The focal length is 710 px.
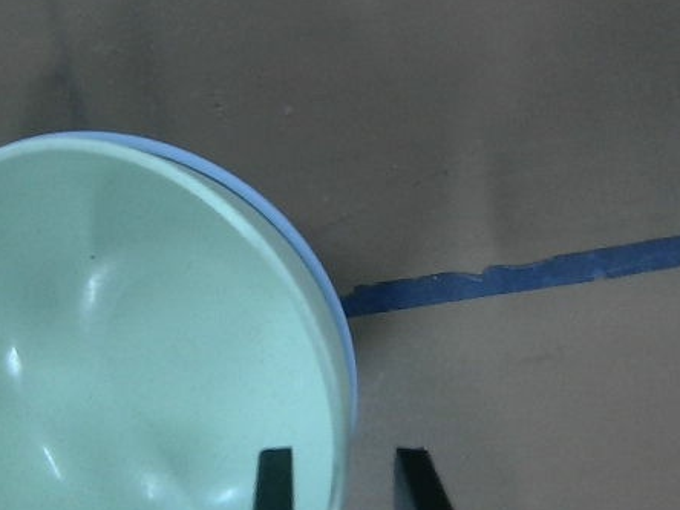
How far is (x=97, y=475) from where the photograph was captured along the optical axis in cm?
22.2

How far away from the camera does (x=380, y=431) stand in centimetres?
24.6

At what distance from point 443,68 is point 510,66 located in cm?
2.0

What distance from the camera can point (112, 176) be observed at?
0.192m

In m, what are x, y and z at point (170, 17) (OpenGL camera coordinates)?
(-0.053, 0.074, -0.215)

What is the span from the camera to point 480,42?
214 millimetres

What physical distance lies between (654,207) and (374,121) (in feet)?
0.296

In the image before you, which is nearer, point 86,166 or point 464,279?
point 86,166

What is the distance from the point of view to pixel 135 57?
219 mm

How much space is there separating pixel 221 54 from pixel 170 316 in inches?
3.29

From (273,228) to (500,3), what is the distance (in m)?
0.096

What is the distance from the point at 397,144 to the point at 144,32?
87mm

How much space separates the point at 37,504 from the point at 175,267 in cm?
8.4

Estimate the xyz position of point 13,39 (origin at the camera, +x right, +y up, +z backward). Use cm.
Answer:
(-10.5, 6.9, -21.9)

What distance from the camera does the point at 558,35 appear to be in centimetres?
21.2

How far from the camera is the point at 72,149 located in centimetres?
17.3

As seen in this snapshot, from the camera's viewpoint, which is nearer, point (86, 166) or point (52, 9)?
point (86, 166)

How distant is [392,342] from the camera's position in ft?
0.782

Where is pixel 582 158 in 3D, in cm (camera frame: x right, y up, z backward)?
(7.4, 3.0, -22.1)

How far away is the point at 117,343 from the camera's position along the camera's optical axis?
22.3cm

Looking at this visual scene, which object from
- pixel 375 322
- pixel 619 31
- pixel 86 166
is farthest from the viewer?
pixel 375 322

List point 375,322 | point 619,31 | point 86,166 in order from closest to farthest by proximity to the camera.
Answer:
point 86,166, point 619,31, point 375,322
